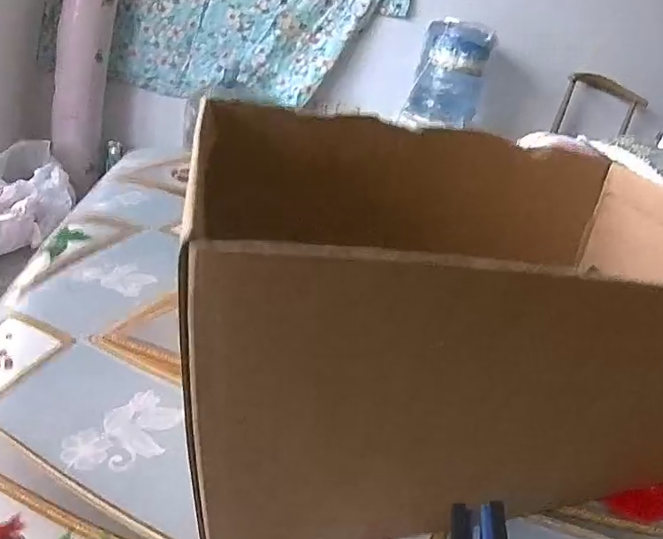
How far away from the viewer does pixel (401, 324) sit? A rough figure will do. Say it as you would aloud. Thirteen centimetres.
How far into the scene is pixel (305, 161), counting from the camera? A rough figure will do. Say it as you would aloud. Thirty-two centimetres.
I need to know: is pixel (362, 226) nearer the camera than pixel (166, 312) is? No.
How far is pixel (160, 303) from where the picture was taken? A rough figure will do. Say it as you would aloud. Thirty-one centimetres.
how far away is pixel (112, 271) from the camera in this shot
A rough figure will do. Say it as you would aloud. Thirty-four centimetres.
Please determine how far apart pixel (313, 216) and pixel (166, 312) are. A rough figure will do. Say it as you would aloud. Eleven centimetres.
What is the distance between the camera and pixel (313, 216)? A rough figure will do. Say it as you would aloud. Thirty-four centimetres.
